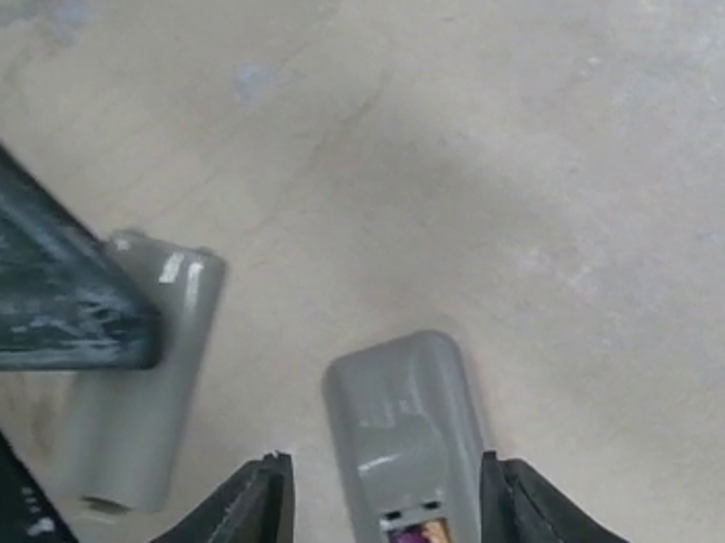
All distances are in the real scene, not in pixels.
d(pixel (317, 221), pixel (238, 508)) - 9.1 inches
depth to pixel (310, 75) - 13.8 inches
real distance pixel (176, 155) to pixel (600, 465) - 8.2 inches
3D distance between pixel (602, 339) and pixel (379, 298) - 3.2 inches
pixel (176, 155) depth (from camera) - 14.6 inches
